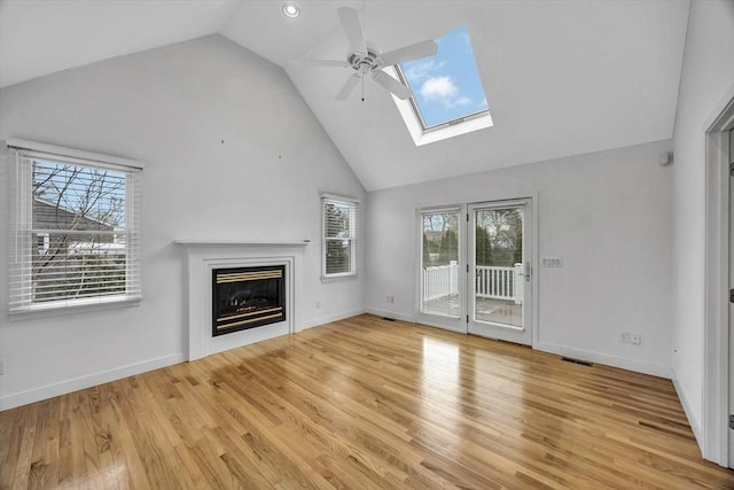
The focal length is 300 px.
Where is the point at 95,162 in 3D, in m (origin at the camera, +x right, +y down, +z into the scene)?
(-2.66, -0.81, 2.91)

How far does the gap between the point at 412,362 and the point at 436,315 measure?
1.62 meters

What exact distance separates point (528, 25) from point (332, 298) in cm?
447

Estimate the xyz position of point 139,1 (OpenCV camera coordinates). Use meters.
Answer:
(-1.75, -1.87, 2.29)

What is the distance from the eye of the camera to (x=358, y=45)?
92.2 inches

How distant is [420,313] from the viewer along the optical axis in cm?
516

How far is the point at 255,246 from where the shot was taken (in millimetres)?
4148

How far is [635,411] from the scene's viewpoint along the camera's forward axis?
8.05 ft

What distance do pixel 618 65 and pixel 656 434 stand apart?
3.13 metres

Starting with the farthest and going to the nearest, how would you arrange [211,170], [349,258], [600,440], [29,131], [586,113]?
[349,258] → [211,170] → [586,113] → [29,131] → [600,440]

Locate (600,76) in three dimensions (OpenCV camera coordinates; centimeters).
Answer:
(229, -165, 291)

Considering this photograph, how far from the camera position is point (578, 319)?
3.58 meters

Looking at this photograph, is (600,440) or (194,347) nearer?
(600,440)

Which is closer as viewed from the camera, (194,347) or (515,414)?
(515,414)

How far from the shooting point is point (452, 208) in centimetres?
477

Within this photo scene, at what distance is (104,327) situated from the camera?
2986 millimetres

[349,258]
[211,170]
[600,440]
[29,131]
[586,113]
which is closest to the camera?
[600,440]

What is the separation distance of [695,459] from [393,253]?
413 cm

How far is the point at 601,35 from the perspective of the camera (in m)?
2.64

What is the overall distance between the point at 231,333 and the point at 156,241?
4.79 ft

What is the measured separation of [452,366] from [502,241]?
1947 millimetres

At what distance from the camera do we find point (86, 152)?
9.30 feet

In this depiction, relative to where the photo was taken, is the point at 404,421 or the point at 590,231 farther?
the point at 590,231
